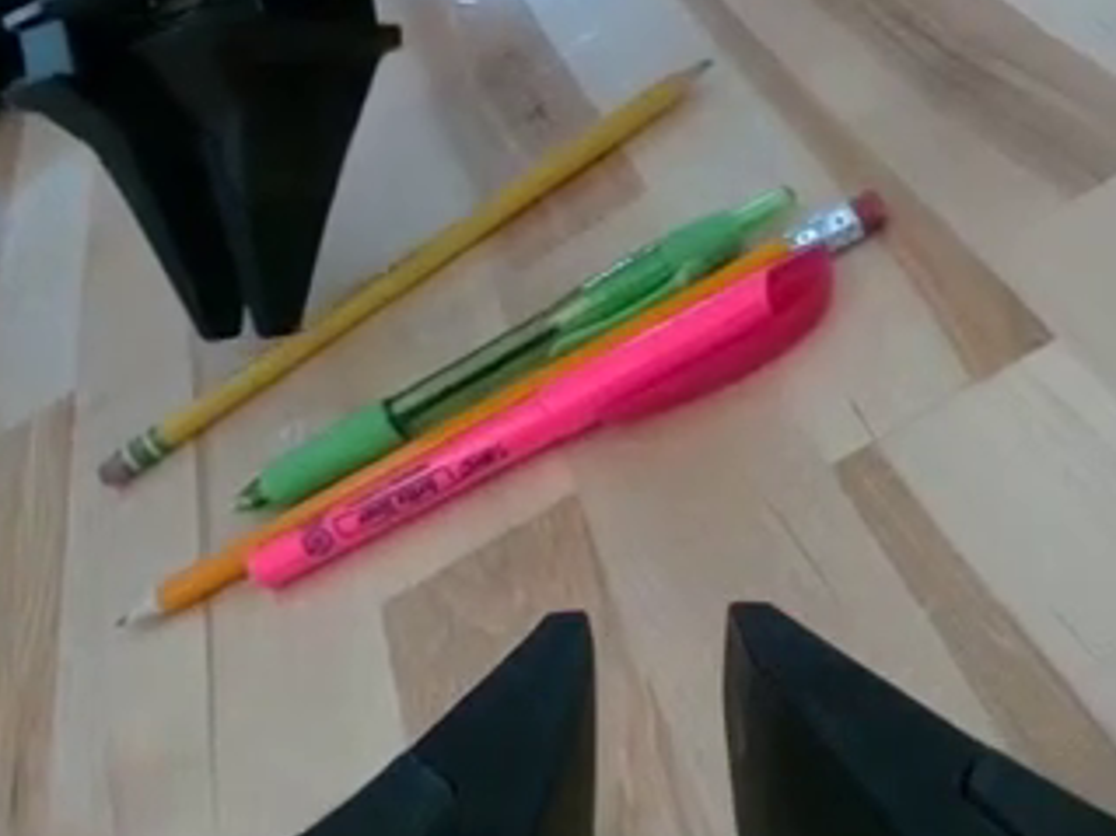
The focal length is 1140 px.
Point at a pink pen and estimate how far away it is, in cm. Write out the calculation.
Pixel: (676, 362)
Opposite edges: (262, 583), (830, 280)
Size in pixels = sqrt((830 - 262)**2 + (583 - 280)**2) = 644 px
Physical size ~ 13.3 cm
Depth = focal length * physical size / size in pixels = 1140 * 13.3 / 644 = 23.5 cm
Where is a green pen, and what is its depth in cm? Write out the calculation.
Pixel: (701, 246)
Opposite edges: (243, 505), (791, 195)
Size in pixels = sqrt((791 - 243)**2 + (505 - 195)**2) = 630 px
Physical size ~ 14.1 cm
Depth = focal length * physical size / size in pixels = 1140 * 14.1 / 630 = 25.5 cm
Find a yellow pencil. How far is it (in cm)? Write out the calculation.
Pixel: (155, 442)
Opposite edges: (101, 480), (708, 66)
Size in pixels = sqrt((708 - 101)**2 + (480 - 66)**2) = 735 px
Physical size ~ 19.3 cm
Depth = focal length * physical size / size in pixels = 1140 * 19.3 / 735 = 29.9 cm
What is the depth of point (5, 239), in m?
0.45
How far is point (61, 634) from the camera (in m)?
0.28
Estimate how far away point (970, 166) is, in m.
0.23
